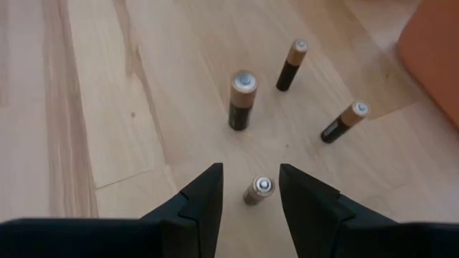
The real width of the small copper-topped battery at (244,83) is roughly 1.2 cm.
